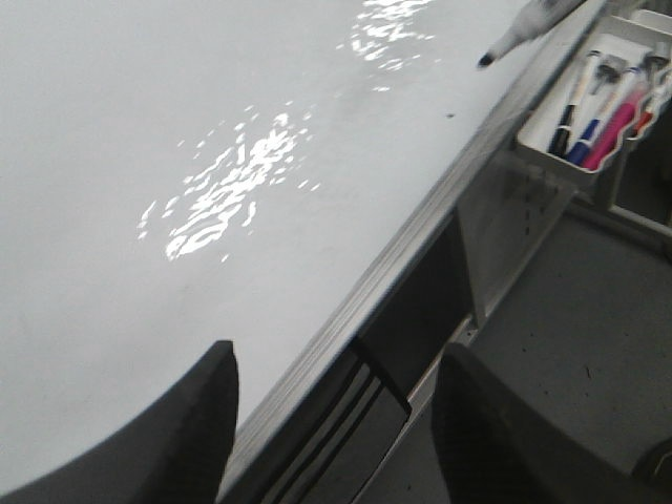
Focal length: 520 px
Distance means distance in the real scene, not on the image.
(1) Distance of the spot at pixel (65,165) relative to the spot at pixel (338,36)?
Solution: approx 6.8 inches
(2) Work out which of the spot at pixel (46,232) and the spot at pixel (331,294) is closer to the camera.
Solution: The spot at pixel (46,232) is closest.
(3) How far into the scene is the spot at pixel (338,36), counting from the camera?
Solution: Estimated at 12.5 inches.
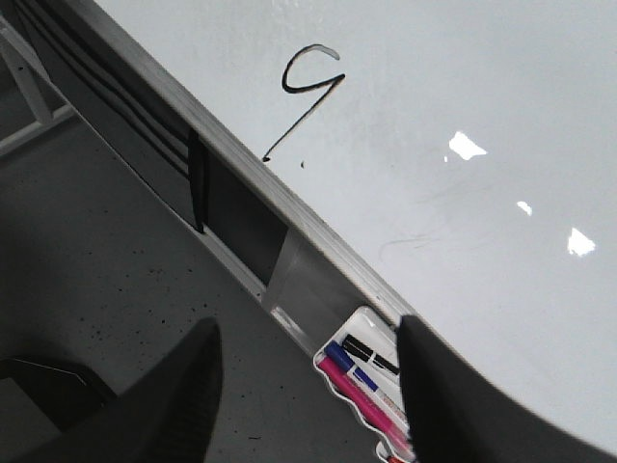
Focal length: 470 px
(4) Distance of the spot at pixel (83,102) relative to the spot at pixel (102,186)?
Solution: approx 22.0 inches
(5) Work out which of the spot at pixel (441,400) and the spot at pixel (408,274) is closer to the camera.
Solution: The spot at pixel (441,400) is closest.
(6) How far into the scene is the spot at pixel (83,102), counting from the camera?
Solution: Estimated at 28.7 inches.
